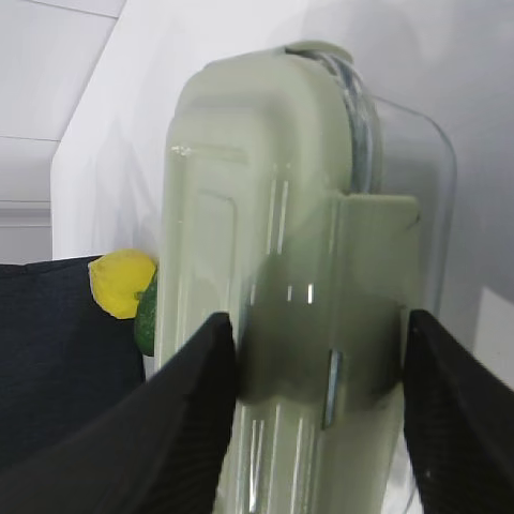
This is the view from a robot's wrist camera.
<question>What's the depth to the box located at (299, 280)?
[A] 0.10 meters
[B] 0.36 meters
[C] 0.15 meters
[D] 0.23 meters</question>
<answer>[A]</answer>
